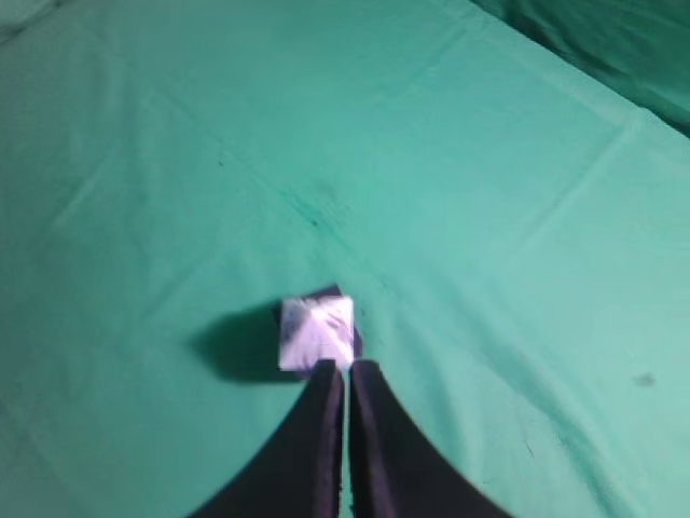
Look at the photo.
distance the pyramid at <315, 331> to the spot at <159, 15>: 49.7 cm
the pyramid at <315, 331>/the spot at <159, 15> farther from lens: The spot at <159, 15>
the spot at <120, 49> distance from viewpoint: 66.1 cm
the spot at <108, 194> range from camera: 57.4 cm
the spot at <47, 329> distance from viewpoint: 51.4 cm
